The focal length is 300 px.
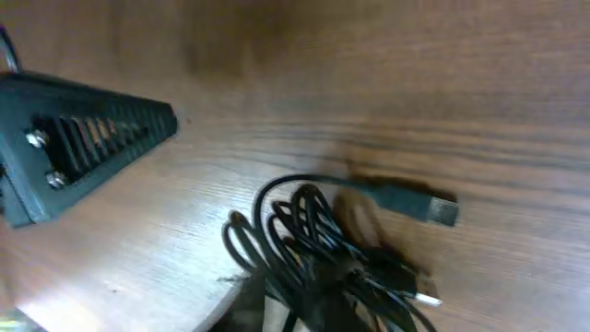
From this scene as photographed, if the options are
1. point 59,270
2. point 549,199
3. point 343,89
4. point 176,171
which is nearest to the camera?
point 549,199

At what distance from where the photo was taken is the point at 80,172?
0.499 ft

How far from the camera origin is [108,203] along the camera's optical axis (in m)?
0.331

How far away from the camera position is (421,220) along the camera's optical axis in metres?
0.158

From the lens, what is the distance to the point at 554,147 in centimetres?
12.3

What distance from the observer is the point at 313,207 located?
0.177 metres

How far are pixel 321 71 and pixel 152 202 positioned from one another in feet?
0.689

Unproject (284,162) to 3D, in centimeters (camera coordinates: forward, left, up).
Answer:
(19.5, 0.5, 0.2)

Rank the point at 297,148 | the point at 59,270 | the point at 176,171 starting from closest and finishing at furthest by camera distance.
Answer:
1. the point at 297,148
2. the point at 176,171
3. the point at 59,270

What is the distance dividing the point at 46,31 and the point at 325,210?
0.347 meters

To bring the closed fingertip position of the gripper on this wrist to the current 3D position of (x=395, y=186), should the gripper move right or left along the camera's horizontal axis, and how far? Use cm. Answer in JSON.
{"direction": "right", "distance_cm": 5.5}

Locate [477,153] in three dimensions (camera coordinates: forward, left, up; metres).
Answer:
(0.137, -0.086, 0.005)

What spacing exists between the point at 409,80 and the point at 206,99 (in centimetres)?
14.0

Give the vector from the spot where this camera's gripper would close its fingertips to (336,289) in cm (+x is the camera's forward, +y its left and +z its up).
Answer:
(-2.3, -1.1, 0.5)

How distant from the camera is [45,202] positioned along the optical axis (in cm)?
14.2

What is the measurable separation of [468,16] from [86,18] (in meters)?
0.306

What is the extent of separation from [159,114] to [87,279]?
1.252 feet

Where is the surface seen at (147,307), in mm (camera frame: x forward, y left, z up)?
(344, 169, -165)

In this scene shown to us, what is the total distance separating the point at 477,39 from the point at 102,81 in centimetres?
29.9

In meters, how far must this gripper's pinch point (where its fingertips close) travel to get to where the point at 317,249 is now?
0.077

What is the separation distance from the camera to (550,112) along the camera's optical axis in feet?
0.396

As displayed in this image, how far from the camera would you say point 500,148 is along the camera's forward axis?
0.434 feet

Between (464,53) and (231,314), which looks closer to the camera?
(231,314)

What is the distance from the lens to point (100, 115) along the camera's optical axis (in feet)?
0.485

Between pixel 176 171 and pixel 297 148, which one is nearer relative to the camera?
pixel 297 148

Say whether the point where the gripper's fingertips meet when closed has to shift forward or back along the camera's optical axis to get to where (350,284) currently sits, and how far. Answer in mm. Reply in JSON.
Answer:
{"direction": "forward", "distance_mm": 60}

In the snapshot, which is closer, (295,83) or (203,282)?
(295,83)
